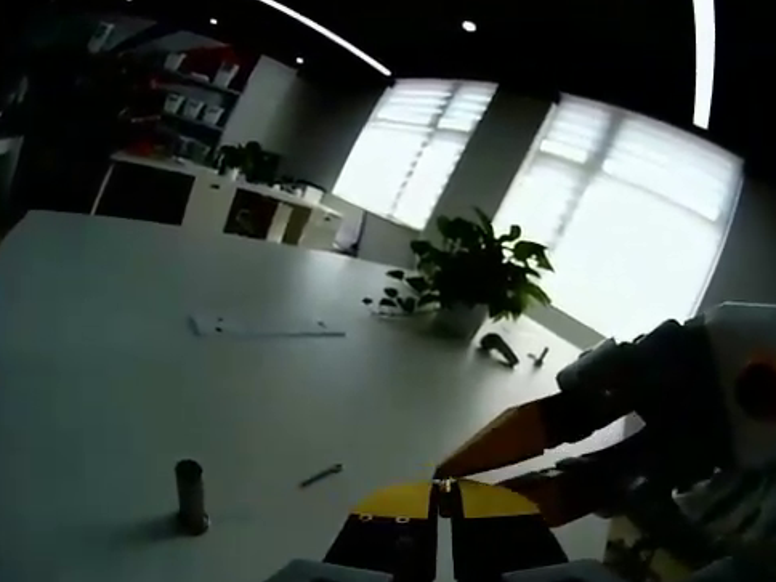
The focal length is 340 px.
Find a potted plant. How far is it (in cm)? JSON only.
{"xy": [473, 276], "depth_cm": 89.6}
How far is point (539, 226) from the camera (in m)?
2.56
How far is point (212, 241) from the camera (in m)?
0.75
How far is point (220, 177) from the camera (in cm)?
214.4
